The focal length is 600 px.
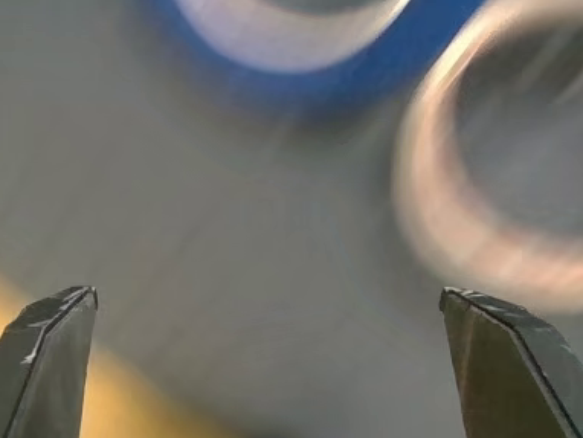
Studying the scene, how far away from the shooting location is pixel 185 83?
0.752 feet

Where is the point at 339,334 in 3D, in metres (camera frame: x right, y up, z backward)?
(0.021, -0.052, -0.273)

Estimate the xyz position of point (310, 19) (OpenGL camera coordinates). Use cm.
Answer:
(0.6, 6.6, -20.7)

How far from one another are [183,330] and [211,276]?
0.117 feet

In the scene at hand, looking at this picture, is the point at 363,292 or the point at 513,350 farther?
the point at 363,292

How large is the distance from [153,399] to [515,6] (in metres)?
0.227

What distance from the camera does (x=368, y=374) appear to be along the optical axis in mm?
282

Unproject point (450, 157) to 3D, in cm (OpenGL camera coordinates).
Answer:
(5.7, 2.2, -22.8)

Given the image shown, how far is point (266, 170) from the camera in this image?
0.241 meters

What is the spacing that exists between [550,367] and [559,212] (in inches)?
5.94

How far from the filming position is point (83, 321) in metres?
0.112

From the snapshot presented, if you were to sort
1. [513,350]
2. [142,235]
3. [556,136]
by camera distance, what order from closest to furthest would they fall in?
[513,350]
[556,136]
[142,235]

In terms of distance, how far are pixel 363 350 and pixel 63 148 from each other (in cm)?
16.0

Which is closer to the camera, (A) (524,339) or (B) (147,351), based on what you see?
(A) (524,339)

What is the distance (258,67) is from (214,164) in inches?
1.81

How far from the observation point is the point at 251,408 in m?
0.303

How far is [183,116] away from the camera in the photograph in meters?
0.236

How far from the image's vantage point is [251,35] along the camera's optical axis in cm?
21.0

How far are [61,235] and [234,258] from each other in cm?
8.3

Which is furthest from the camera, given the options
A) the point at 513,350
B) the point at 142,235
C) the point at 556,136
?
the point at 142,235

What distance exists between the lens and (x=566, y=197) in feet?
0.751

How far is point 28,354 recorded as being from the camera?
88 mm

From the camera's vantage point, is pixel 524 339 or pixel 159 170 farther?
pixel 159 170
